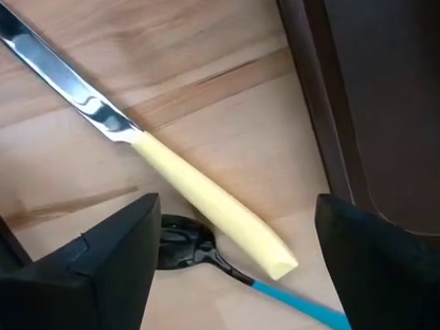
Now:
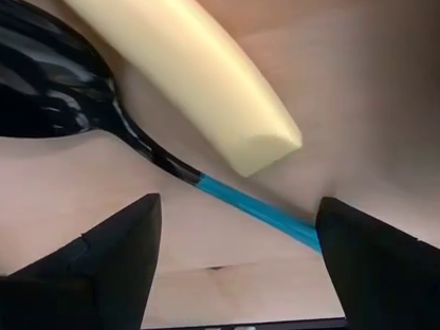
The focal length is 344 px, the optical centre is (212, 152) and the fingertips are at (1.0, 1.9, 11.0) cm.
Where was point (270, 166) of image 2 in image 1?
[285, 274]
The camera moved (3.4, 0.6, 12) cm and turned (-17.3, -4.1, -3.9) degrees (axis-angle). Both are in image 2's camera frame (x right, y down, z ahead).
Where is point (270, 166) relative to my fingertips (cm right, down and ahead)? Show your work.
Match in image 1: (285, 274)
Lens distortion: too large to triangulate
Depth ≈ 9.4 cm
Right of the camera = (x − centre x) × depth / focal length = (270 − 212) × 9.4 / 344 = 1.6 cm
Down from the camera = (y − centre y) × depth / focal length = (166 − 152) × 9.4 / 344 = 0.4 cm
From the fingertips = (right, down, depth) − fingertips = (1.6, 0.4, 9.4) − (1.0, 1.9, 11.0) = (0.6, -1.5, -1.6) cm
Between the fingers? no
